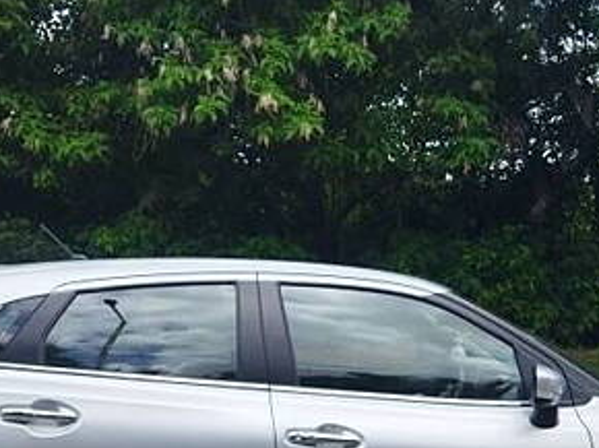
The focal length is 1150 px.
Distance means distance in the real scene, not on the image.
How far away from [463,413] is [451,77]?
8.41 m

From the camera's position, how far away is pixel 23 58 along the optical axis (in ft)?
43.0

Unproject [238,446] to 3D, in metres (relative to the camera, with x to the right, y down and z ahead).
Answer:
(-0.22, 0.80, 4.12)

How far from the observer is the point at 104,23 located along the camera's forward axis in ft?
39.3

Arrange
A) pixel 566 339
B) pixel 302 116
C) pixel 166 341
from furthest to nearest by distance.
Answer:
pixel 566 339 > pixel 302 116 > pixel 166 341

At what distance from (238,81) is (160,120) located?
0.83 m

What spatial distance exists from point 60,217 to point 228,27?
3.76 meters

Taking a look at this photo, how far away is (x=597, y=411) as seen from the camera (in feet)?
14.2

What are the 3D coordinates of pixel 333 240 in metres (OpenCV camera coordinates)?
(0.42, 0.21, 14.10)

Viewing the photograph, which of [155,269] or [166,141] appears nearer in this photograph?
[155,269]

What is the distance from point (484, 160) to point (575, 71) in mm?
1742

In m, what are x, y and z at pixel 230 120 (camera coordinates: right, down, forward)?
(-0.71, -1.05, 11.97)

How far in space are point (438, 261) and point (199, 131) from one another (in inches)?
126

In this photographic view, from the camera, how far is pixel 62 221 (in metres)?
14.0

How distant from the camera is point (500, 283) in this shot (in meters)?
13.4

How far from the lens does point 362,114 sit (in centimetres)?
1206

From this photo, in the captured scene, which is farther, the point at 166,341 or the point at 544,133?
the point at 544,133

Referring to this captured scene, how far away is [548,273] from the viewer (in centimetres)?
1348

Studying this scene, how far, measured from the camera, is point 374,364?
436 centimetres

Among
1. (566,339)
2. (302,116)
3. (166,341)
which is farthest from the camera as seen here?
(566,339)

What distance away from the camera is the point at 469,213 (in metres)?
14.3

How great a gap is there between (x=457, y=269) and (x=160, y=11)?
4.47 meters

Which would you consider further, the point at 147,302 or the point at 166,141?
the point at 166,141
